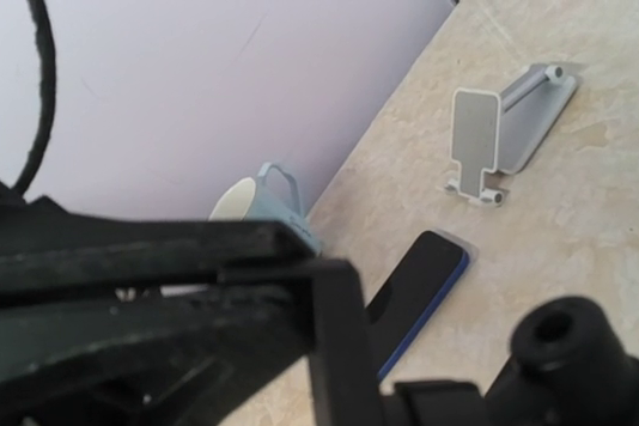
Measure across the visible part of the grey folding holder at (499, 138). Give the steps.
Physical span ≈ 8.7 cm
Edges: (455, 93), (537, 148)
Span in pixels = √((537 − 455)² + (148 − 93)²) = 99 px
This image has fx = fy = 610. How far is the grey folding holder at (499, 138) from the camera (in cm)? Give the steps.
Distance from the camera = focal length × physical span / span in pixels = 610 × 8.7 / 99 = 53.6 cm
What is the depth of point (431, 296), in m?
0.503
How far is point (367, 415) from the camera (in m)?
0.091
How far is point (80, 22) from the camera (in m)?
0.606
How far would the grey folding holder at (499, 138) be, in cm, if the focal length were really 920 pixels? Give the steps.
Distance from the camera = focal length × physical span / span in pixels = 920 × 8.7 / 99 = 80.8 cm
